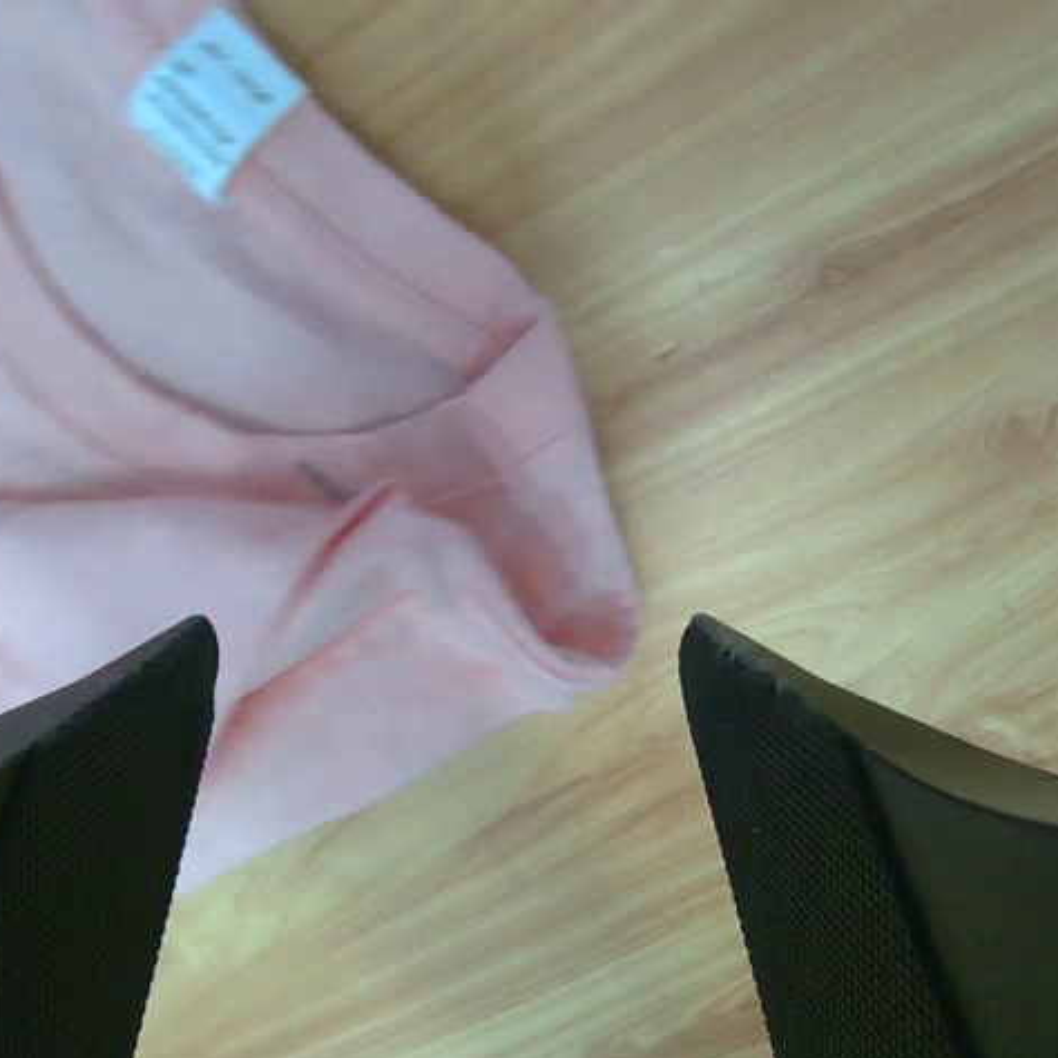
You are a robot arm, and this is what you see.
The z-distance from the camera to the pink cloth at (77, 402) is 208 millimeters.
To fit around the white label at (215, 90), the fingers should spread 31 millimeters.
